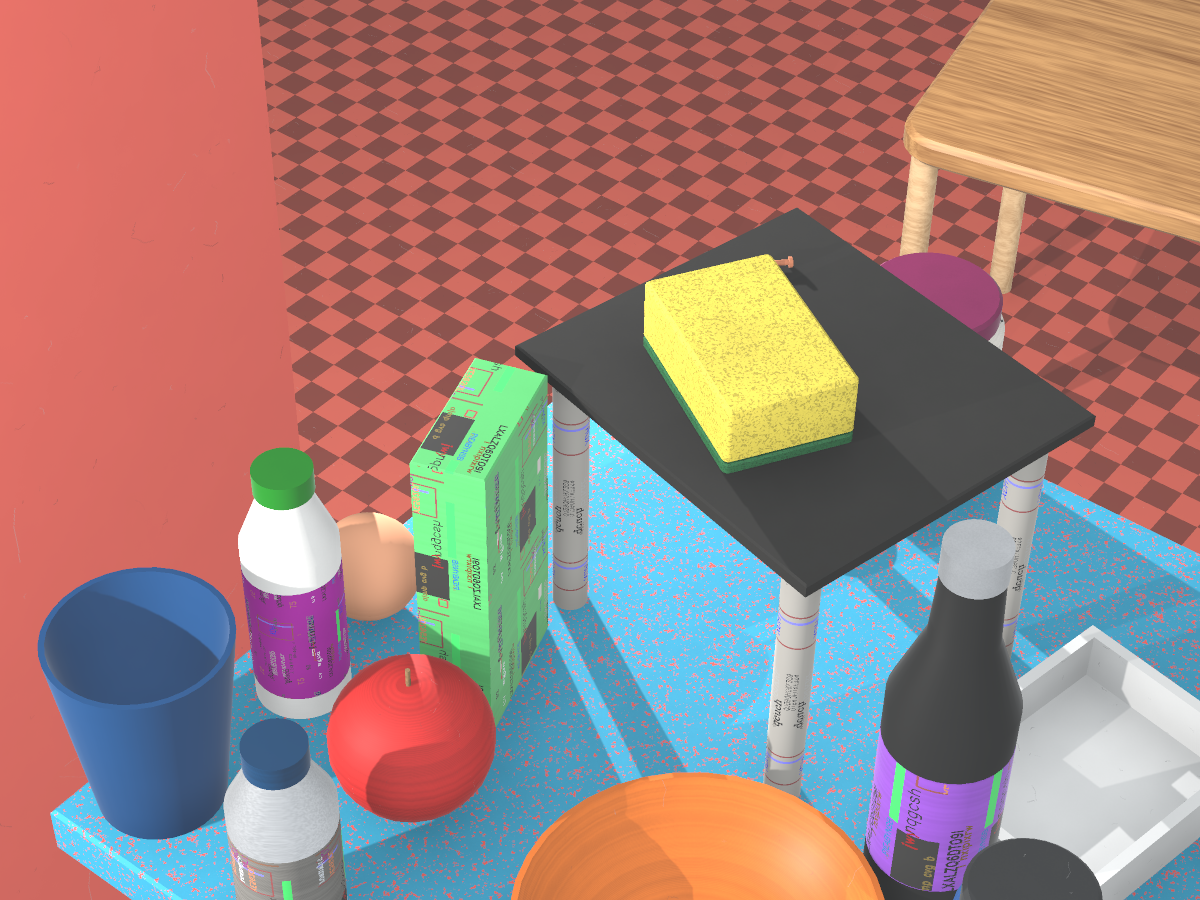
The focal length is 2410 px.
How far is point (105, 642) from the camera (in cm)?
115.9
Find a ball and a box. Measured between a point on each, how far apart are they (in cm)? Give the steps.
Ball: at (376, 565), depth: about 123.6 cm
Box: at (484, 528), depth: about 111.8 cm
Difference in the image plane: about 6.5 cm
Depth difference = 123.6 - 111.8 = 11.8 cm
Total distance = sqrt(difference in the image plane^2 + depth difference^2) = sqrt(6.5^2 + 11.8^2) = 13.5 cm
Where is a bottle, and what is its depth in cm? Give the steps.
Position in the image: (293, 589)
Opposite edges: (243, 587), (343, 578)
Span in the image = sqrt((343 - 243)^2 + (587 - 578)^2) = 100 px
Actual span: about 4.9 cm
Distance = focal length * actual span / span in the image = 2410 * 4.9 / 100 = 118.1 cm
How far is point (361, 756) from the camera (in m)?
1.130
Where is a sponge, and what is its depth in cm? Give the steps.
Position in the image: (749, 363)
Opposite edges: (680, 404), (816, 320)
Span in the image = sqrt((816 - 680)^2 + (404 - 320)^2) = 160 px
Actual span: about 7.5 cm
Distance = focal length * actual span / span in the image = 2410 * 7.5 / 160 = 113.0 cm
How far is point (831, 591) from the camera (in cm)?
129.4
